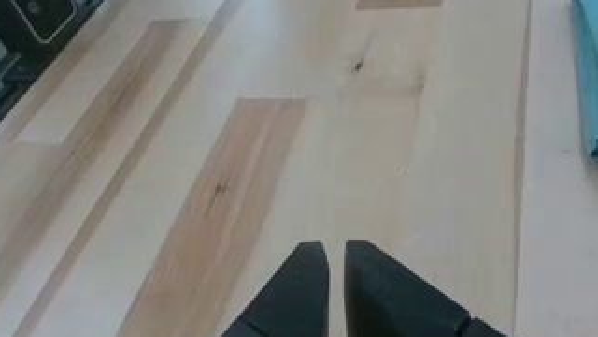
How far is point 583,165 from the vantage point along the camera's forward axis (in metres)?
0.23

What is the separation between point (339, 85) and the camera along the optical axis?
291mm

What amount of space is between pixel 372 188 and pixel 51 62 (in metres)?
0.24

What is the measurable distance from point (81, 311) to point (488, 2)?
24.0cm

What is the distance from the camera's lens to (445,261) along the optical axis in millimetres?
211

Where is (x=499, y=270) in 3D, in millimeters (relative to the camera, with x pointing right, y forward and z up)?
(66, 204, -34)

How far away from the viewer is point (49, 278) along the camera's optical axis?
24.6 cm

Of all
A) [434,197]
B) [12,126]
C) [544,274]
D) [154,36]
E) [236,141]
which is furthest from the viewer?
[154,36]

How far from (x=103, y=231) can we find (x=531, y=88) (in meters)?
0.19

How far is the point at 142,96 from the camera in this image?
323 mm

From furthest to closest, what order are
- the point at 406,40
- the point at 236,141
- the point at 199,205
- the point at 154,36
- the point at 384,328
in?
the point at 154,36
the point at 406,40
the point at 236,141
the point at 199,205
the point at 384,328

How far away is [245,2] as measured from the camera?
0.37 m

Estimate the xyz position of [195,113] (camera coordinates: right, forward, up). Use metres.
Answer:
(-0.052, 0.301, 0.027)

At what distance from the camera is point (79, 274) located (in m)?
0.24

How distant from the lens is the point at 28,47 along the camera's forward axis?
1.176 feet

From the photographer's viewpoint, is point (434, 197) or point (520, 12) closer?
point (434, 197)

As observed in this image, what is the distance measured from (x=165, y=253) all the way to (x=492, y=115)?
0.474 feet

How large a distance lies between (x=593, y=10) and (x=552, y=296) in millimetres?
137

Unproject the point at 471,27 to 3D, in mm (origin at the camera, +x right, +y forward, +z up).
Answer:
(84, 300, 69)

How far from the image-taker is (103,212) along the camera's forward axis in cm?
26.6

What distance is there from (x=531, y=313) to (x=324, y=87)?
0.14 m

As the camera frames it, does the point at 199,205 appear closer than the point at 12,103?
Yes

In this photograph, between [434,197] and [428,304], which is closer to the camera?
[428,304]
